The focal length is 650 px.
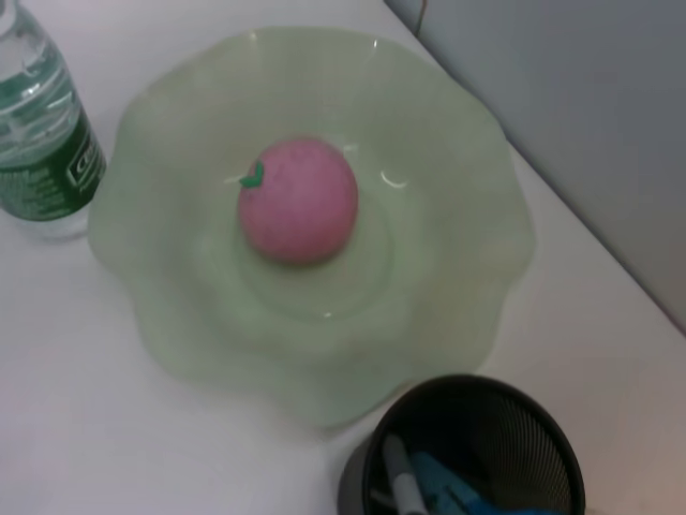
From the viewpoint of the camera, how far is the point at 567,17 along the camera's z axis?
334mm

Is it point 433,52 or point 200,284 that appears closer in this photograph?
point 200,284

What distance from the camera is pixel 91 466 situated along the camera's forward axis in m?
0.318

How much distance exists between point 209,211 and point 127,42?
0.134 meters

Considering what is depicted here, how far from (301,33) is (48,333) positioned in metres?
0.209

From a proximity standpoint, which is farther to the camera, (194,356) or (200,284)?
(200,284)

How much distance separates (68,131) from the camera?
0.292 metres

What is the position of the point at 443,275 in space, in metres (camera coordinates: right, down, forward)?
(0.052, 0.009, 0.361)

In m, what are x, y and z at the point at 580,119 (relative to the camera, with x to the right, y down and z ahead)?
(0.128, -0.078, 0.364)

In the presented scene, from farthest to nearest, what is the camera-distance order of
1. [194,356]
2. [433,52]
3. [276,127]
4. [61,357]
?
[433,52] > [276,127] > [61,357] > [194,356]

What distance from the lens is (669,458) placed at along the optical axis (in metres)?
0.355

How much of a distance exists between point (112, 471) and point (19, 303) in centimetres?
10.2

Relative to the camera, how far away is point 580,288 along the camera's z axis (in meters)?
0.387

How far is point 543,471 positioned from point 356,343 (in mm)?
125

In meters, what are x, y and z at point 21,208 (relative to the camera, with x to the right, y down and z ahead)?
(-0.159, -0.024, 0.318)

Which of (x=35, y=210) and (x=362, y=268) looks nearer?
(x=35, y=210)

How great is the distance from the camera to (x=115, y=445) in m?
0.323

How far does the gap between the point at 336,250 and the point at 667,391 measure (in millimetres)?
203

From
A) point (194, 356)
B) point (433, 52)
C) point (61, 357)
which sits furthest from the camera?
point (433, 52)

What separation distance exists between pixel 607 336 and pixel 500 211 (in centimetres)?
10.1

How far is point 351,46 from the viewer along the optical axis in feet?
1.202

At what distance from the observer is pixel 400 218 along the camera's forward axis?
15.13 inches

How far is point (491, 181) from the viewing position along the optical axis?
1.161 feet
